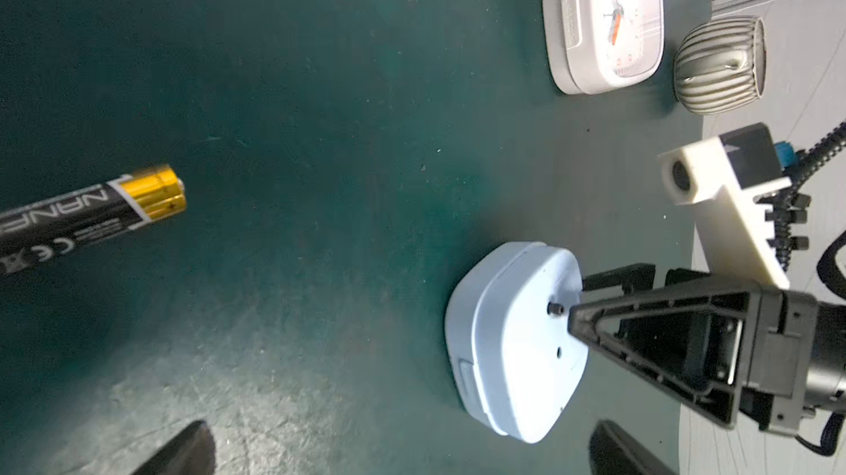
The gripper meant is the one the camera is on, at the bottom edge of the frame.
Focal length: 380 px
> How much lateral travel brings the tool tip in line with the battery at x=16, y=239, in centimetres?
Looks like 9.0 centimetres to the left.
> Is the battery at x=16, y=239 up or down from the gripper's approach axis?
It's up in the gripper's frame.
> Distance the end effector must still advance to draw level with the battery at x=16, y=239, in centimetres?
Looks like 1.7 centimetres.
